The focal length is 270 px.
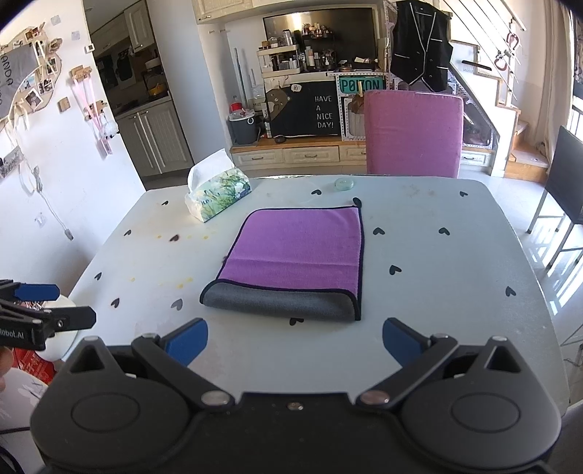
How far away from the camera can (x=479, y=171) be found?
202.6 centimetres

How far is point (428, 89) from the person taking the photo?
1.587m

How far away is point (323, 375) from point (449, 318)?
0.782 ft

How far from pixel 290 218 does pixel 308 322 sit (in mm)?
290

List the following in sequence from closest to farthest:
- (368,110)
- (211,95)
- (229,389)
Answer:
1. (229,389)
2. (368,110)
3. (211,95)

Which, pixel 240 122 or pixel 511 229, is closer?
pixel 511 229

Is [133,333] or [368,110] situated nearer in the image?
[133,333]

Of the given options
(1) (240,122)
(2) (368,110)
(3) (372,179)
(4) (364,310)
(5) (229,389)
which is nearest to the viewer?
(5) (229,389)

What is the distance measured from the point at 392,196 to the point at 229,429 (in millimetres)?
704

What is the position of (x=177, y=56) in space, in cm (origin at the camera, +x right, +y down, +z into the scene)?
(-101.0, -165.2, 166.7)

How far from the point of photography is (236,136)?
228.8 centimetres

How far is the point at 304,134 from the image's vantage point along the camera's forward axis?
2.194 meters

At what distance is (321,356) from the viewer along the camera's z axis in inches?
16.02

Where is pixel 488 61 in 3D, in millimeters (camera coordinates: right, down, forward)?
(1458, -1459, 1279)

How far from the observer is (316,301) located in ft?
1.531

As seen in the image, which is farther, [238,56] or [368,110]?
[238,56]

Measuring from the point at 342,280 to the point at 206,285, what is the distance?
264 mm

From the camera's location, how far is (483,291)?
1.413ft

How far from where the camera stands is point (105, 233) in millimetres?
1118

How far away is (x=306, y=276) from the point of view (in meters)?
0.523

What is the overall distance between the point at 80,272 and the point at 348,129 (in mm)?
2095

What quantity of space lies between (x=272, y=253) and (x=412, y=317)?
1.027 ft

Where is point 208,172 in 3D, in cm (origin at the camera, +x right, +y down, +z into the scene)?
(-24.5, -22.1, 69.7)
